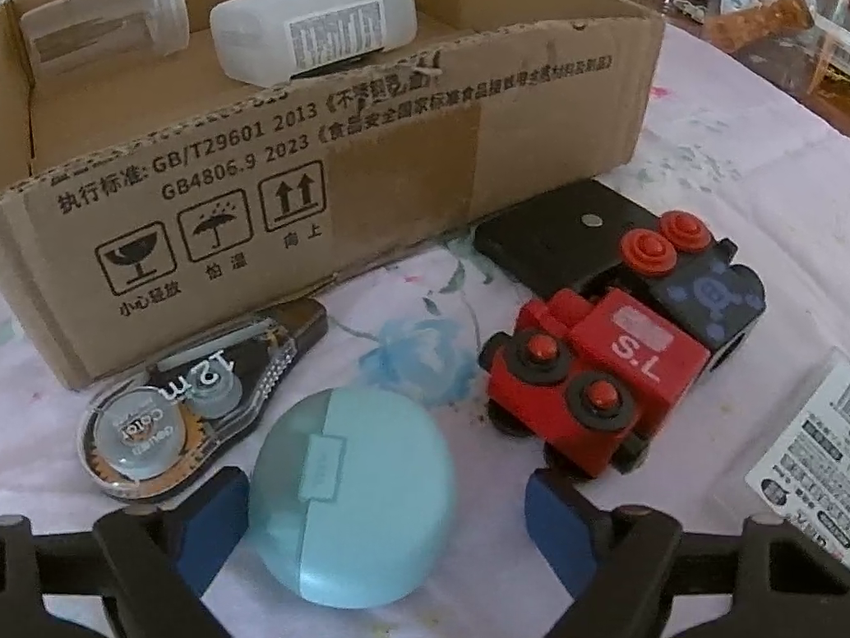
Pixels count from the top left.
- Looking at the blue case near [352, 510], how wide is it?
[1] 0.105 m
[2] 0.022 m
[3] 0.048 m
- 3
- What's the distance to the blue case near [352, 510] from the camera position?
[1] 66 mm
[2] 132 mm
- 2
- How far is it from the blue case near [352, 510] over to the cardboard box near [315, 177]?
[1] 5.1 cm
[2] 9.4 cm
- 2
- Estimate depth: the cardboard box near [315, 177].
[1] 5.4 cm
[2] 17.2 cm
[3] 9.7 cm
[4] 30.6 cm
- 2
